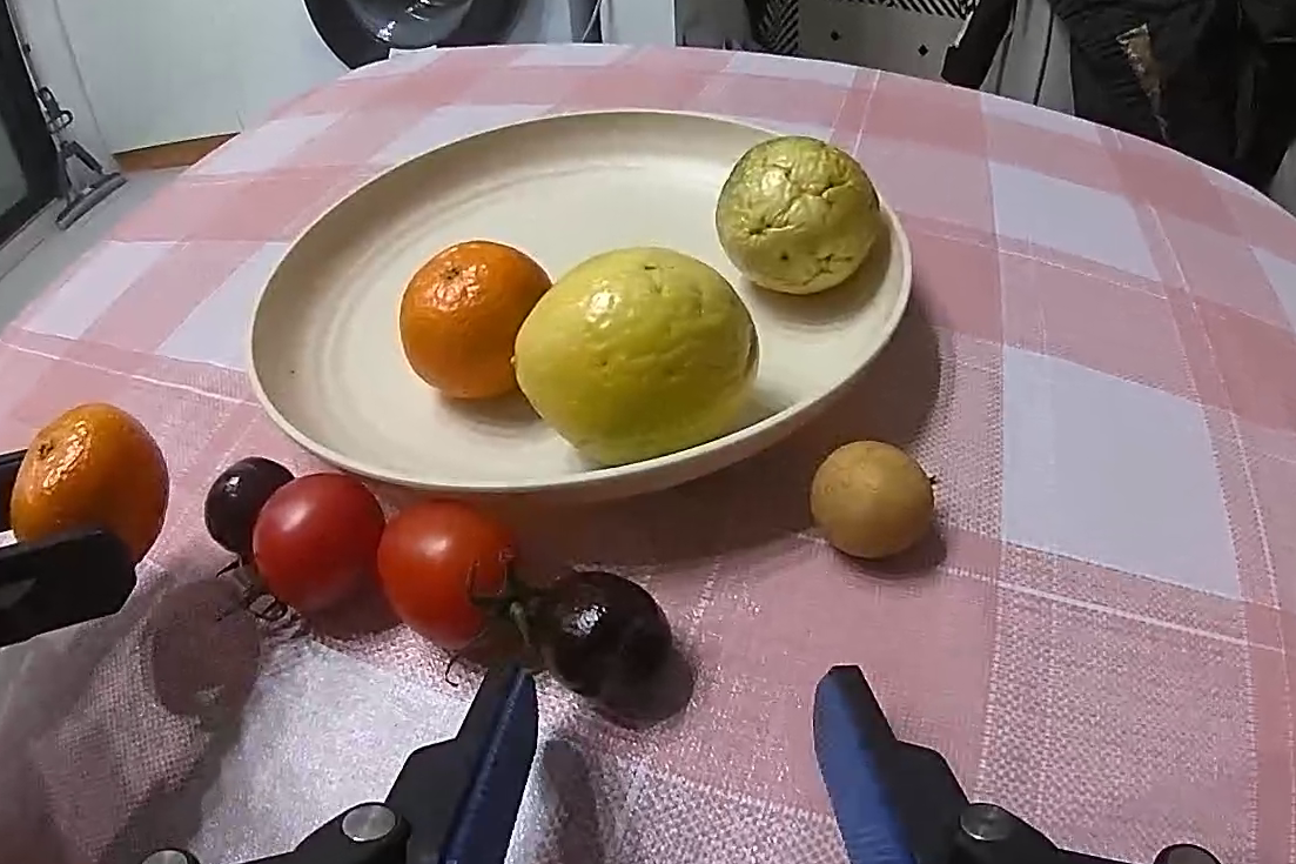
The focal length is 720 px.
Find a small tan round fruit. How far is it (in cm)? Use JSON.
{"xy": [870, 500], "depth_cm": 14.2}
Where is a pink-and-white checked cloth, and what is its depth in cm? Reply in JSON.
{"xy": [1202, 611], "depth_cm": 14.2}
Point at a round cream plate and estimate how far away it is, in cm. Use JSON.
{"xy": [563, 187], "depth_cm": 25.8}
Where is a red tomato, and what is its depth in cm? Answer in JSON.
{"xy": [321, 527], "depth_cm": 13.8}
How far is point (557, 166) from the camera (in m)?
0.261
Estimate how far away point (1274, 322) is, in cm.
21.5
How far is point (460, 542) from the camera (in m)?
0.132
